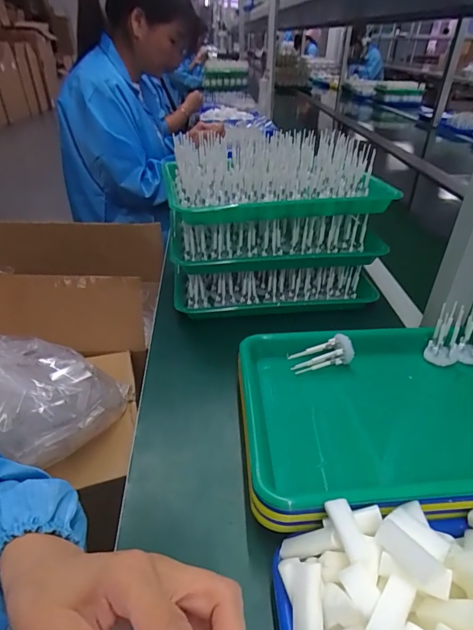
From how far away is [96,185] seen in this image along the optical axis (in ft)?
3.94

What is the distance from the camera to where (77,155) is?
46.43 inches

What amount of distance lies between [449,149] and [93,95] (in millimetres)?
1815

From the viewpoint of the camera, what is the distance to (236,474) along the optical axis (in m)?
0.39

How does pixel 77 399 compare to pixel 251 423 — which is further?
pixel 77 399

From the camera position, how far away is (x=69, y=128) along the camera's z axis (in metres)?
1.16

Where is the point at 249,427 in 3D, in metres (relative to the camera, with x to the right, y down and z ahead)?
(0.014, 0.117, 0.396)

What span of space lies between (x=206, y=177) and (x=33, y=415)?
439 millimetres

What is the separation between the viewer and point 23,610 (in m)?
0.19

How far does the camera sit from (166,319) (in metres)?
0.63

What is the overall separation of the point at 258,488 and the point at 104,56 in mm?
1211

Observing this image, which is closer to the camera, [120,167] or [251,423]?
[251,423]

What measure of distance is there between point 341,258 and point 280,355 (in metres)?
0.20

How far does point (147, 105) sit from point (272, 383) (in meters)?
1.11

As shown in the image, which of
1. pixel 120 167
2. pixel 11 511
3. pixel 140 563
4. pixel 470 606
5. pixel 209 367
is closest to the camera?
pixel 140 563

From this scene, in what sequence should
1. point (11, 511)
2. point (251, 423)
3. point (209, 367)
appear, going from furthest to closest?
point (209, 367) → point (251, 423) → point (11, 511)

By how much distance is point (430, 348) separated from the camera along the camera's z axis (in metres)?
0.50

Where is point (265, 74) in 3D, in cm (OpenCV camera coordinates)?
(15.7, -122.7, 226.1)

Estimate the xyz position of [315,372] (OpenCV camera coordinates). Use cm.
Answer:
(9.8, 7.4, 48.1)

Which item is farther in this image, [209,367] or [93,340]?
[93,340]

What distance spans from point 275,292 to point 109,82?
0.81 meters

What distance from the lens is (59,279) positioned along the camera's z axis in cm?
93.8

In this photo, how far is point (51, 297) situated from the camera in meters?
0.95
